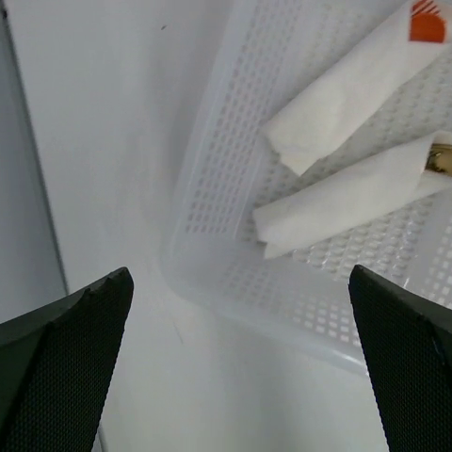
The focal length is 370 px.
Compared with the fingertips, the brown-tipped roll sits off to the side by 10.8 cm to the right.
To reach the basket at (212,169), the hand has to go left.
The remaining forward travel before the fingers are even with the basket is 18.6 cm.
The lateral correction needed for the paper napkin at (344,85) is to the right.
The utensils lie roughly 30.8 cm from the fingertips.
